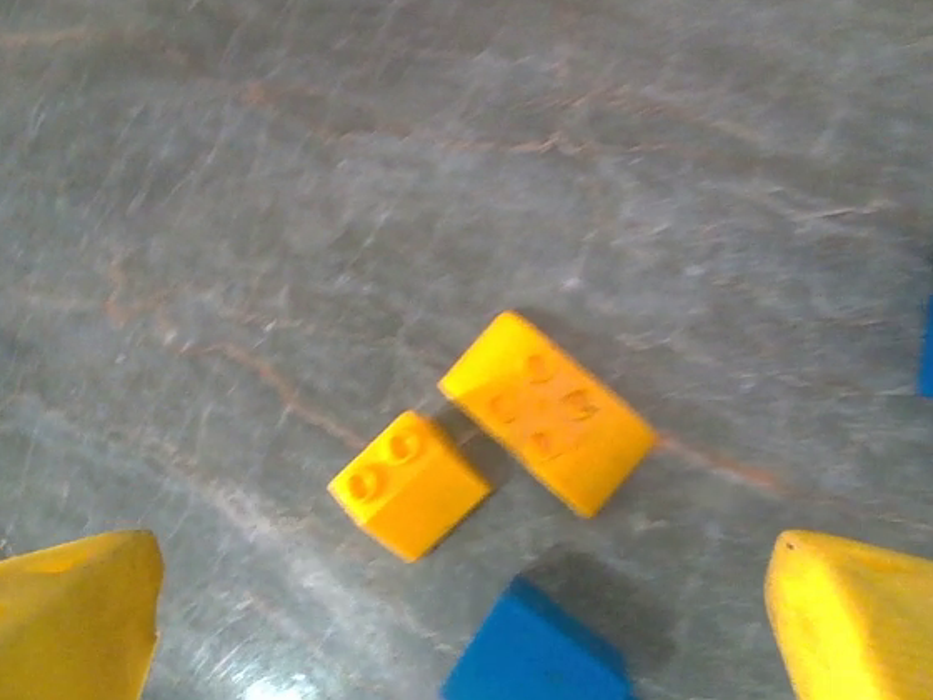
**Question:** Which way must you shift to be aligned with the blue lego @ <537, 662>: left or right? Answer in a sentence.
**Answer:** The blue lego @ <537, 662> is positioned to the gripper's right.

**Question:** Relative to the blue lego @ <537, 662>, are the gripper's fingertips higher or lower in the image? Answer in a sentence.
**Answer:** The gripper's fingertips are higher in the image.

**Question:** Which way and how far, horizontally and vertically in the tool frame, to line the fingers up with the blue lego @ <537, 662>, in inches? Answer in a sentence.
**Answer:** To center the blue lego @ <537, 662> on the tool axis, the gripper moves 0.7 in right and 3.2 in down.

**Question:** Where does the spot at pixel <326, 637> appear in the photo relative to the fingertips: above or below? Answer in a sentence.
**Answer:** The spot at pixel <326, 637> appears below the fingertips in the photo.

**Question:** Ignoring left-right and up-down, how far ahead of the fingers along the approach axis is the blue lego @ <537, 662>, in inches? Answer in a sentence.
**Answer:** Only counting the approach direction, the blue lego @ <537, 662> is forward of the fingertip plane by 1.7 in.

